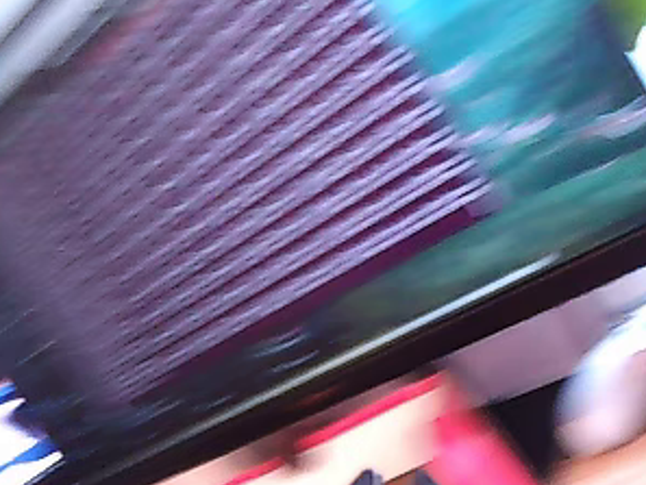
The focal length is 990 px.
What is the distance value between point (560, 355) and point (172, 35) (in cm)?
33.2

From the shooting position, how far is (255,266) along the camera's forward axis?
0.584 m

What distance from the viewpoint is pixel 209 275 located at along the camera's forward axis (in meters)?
0.605

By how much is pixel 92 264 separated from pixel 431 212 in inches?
9.86

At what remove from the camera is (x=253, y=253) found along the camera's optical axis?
0.581 meters

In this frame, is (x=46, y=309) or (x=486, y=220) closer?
(x=486, y=220)

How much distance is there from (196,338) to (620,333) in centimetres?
26.3

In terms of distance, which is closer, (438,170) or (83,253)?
(438,170)

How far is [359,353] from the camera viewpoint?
57.0cm

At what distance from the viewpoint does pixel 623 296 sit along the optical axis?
2.072ft

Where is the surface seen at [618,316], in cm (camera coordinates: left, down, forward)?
(-19.4, 4.8, 63.7)

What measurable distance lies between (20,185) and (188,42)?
0.180 metres

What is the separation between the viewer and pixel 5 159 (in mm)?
658

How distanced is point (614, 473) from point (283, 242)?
0.746ft

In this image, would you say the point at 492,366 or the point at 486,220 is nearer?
the point at 486,220

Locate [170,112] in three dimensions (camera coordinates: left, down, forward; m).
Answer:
(0.086, -0.074, 0.574)

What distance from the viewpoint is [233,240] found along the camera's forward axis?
23.03 inches

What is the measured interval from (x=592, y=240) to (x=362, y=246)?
0.128 metres

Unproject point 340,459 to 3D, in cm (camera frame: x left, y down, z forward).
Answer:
(-0.9, 11.8, 53.1)

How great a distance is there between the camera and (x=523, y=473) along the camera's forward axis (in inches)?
23.66

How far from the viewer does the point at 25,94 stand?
628mm
